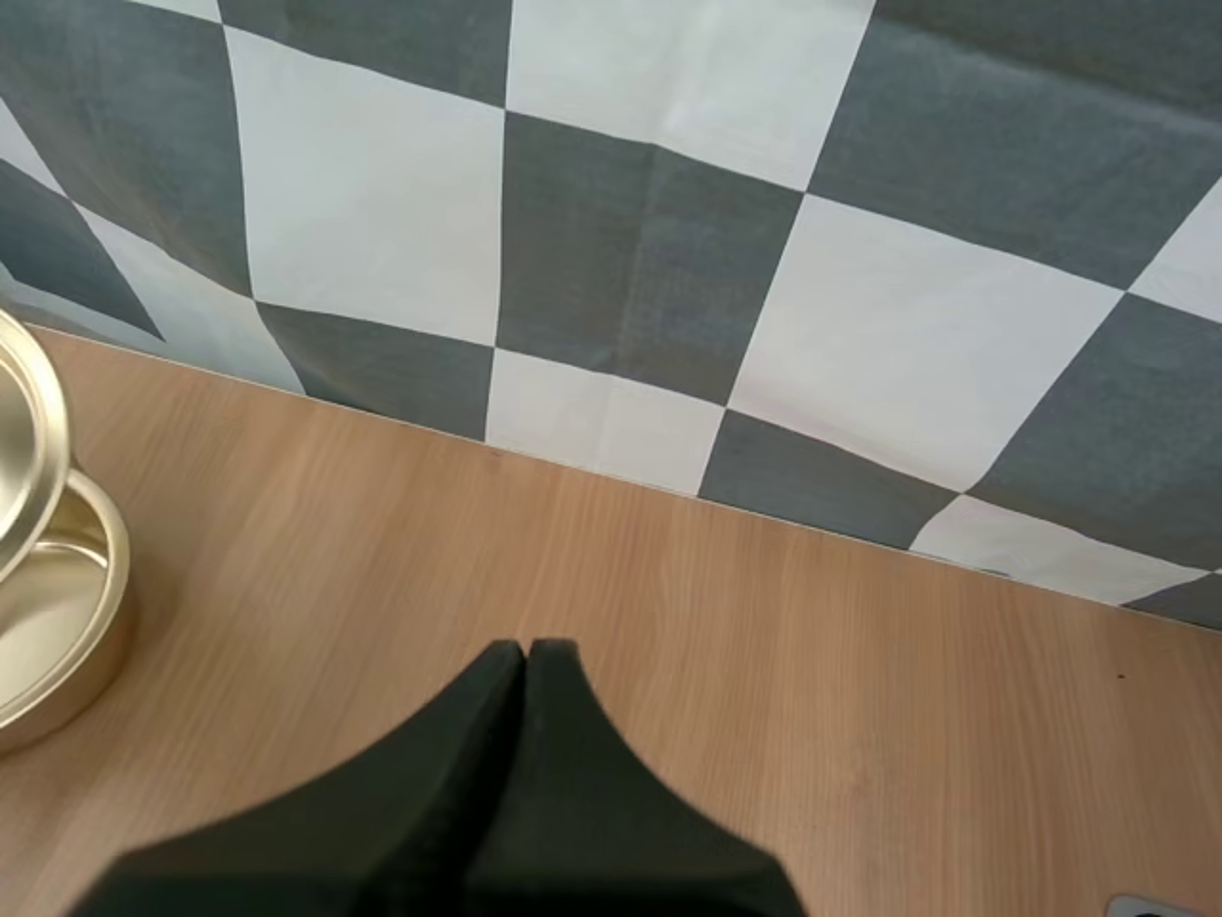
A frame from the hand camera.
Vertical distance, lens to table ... 448 millimetres.
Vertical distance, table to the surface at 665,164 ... 224 millimetres.
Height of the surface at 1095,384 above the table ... 186 millimetres.
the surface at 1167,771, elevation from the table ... 0 millimetres.
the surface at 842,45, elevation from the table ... 298 millimetres.
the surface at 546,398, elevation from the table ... 46 millimetres.
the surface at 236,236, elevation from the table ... 115 millimetres.
